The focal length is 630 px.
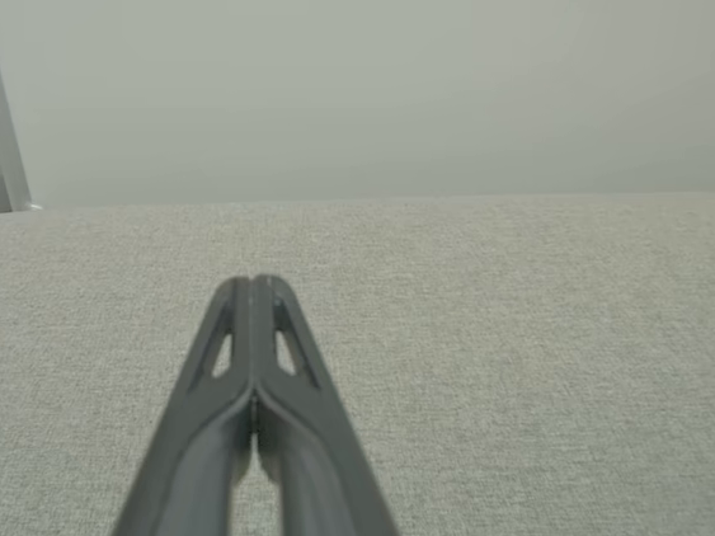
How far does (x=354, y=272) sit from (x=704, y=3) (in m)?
0.53

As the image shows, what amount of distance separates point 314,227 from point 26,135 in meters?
0.45

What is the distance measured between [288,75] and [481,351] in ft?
1.48

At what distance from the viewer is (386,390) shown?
0.30m

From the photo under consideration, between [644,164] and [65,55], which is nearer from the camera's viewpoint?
[65,55]

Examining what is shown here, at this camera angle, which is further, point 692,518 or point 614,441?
point 614,441

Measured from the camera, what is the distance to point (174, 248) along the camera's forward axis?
41.1cm

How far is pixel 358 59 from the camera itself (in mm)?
676

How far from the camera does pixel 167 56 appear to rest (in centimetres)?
65.0

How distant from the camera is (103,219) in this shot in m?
0.46

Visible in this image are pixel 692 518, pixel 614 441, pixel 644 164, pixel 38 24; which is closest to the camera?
pixel 692 518

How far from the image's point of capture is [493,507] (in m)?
0.26

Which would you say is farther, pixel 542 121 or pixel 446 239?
pixel 542 121

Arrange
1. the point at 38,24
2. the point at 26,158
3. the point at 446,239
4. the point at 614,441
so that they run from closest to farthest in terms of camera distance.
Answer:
the point at 614,441, the point at 446,239, the point at 38,24, the point at 26,158

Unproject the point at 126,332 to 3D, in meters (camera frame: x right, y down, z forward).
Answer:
(-0.127, 0.035, 0.328)

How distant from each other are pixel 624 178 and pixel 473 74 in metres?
0.23

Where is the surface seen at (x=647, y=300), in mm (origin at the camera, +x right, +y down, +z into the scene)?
(156, 17, 378)

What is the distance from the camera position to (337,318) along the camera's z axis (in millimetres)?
346

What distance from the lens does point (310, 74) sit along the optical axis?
26.75 inches

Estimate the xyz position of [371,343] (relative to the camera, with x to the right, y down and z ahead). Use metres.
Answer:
(0.007, 0.038, 0.331)

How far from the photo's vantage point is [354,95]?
0.70 meters

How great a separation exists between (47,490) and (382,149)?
571 millimetres

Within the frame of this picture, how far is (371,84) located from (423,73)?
0.06 m
